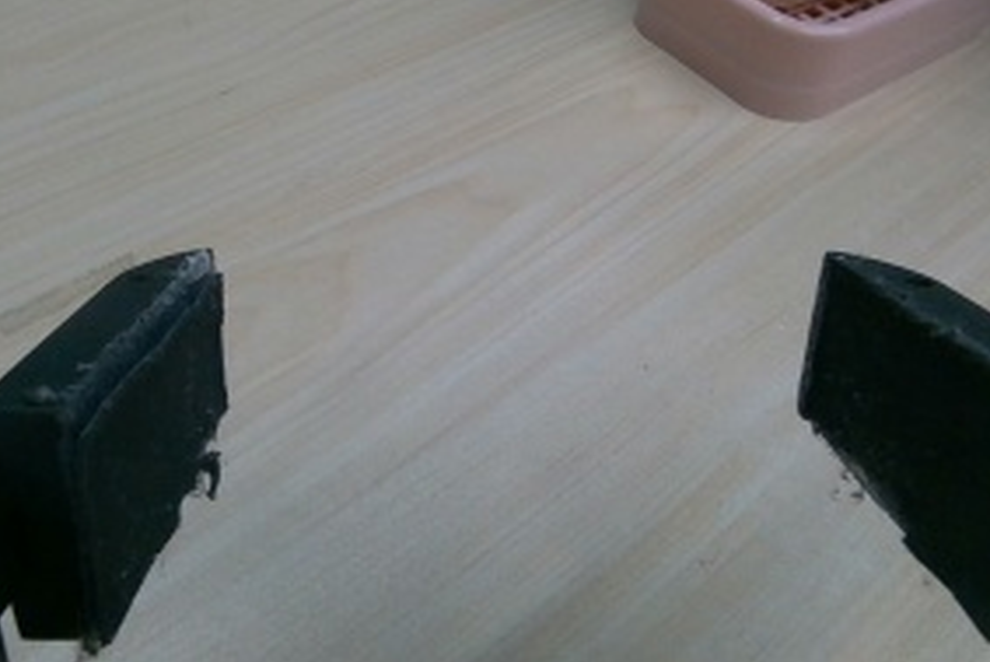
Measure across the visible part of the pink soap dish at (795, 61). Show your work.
Physical size ≈ 12.9 cm
Edges: (638, 21), (984, 21)
Size in the image = 984 - 638 = 346 px
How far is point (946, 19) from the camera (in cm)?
27.0
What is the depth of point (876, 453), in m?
0.086
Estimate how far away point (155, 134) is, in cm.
25.9
